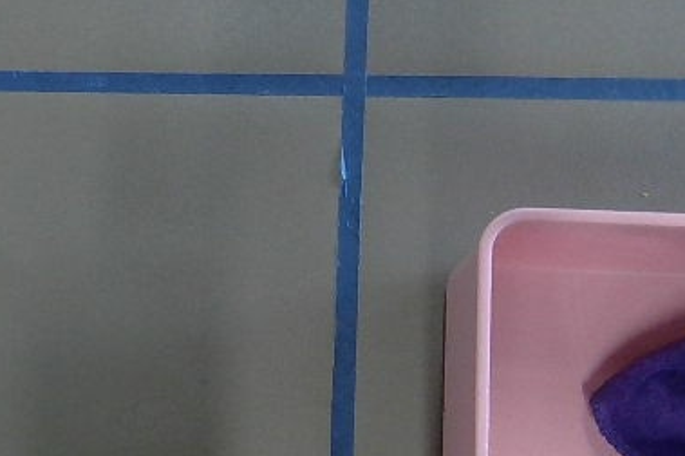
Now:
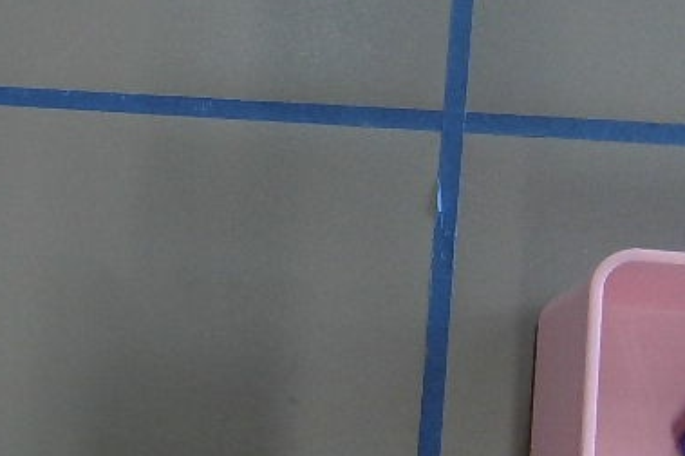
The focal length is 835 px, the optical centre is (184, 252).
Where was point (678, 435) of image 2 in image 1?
[589, 395]
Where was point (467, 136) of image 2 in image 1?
[368, 100]
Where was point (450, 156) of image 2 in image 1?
[353, 121]
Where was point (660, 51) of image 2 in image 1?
[560, 3]
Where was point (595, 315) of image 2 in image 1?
[485, 279]
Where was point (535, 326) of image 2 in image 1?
[445, 292]
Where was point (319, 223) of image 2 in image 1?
[222, 197]
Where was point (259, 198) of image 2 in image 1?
[160, 174]
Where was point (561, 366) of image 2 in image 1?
[462, 332]
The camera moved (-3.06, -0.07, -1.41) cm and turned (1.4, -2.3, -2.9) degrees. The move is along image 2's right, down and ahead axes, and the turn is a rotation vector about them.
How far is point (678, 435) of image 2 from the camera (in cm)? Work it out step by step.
In image 1: (589, 395)
Lens distortion: small
Corrected for the turn = (589, 395) rotated by (-1.4, 2.3, 2.9) degrees = (625, 441)
Disparity in x = 625 - 678 = -53 px
Pixels from centre = 625 - 184 = 441 px
Depth = (focal length * move right - pixels from centre * move ahead) / disparity = (835 * (-3.06) - 441 * (-1.41)) / (-53) = (-2555.1 - (-621.81)) / (-53) = -1933.29 / (-53) = 36.5 cm
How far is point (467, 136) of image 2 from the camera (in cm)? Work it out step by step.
In image 1: (368, 100)
Lens distortion: small
Corrected for the turn = (368, 100) rotated by (-1.4, 2.3, 2.9) degrees = (410, 130)
Disparity in x = 410 - 467 = -57 px
Pixels from centre = 410 - 184 = 226 px
Depth = (focal length * move right - pixels from centre * move ahead) / disparity = (835 * (-3.06) - 226 * (-1.41)) / (-57) = (-2555.1 - (-318.66)) / (-57) = -2236.44 / (-57) = 39.2 cm
